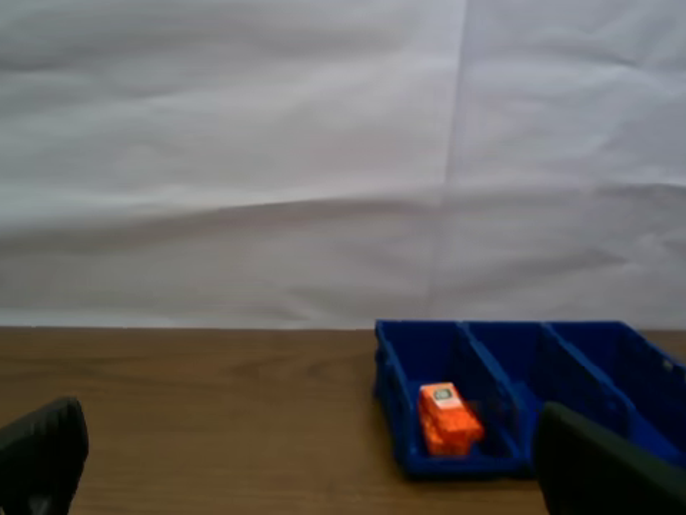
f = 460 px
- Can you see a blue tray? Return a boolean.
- true
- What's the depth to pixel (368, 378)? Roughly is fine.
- about 56 cm
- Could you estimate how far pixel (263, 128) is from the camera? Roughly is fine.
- about 56 cm
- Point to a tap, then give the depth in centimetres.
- not in view
